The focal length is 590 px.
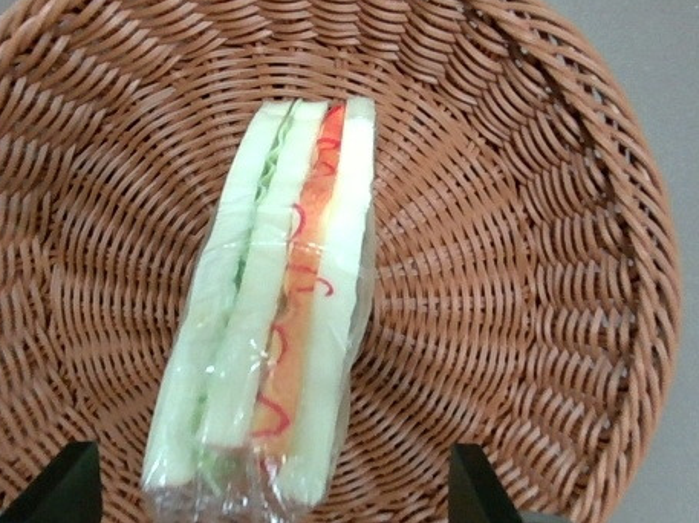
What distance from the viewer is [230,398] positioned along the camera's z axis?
0.153 metres

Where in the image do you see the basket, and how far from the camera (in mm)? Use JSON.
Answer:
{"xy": [16, 193], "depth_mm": 240}

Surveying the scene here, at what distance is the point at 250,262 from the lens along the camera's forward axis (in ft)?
0.566

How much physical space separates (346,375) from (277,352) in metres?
0.023

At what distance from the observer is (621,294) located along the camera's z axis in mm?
223

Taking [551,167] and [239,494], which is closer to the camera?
[239,494]

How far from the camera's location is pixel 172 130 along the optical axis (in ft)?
0.817

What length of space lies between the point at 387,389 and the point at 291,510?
11.6 centimetres

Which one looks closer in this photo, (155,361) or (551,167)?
(551,167)

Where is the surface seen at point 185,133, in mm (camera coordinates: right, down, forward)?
(-70, -54, 250)

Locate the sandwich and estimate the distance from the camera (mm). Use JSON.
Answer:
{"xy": [276, 331], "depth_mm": 163}

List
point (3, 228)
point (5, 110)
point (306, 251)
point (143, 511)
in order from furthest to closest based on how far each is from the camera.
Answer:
point (143, 511)
point (3, 228)
point (5, 110)
point (306, 251)

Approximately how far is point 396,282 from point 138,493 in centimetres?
15.1

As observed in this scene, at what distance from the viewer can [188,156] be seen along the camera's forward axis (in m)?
0.251

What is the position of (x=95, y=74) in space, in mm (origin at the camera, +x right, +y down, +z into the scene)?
(-101, -74, 230)

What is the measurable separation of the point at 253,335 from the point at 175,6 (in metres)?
0.136

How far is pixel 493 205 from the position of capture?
0.826 feet

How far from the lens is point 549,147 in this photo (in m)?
0.228

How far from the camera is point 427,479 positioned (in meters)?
0.269
